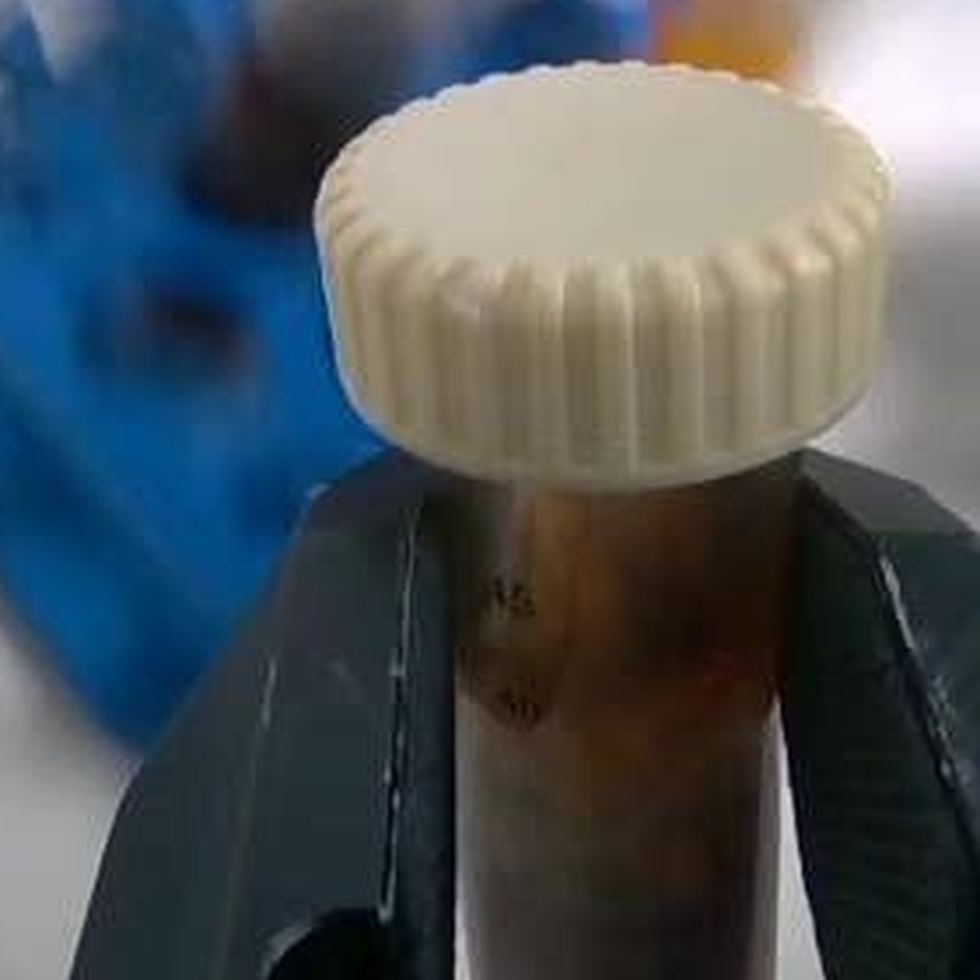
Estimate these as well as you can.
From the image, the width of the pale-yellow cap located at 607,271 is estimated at 3 cm.
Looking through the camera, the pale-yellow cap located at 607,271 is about 7 cm away.
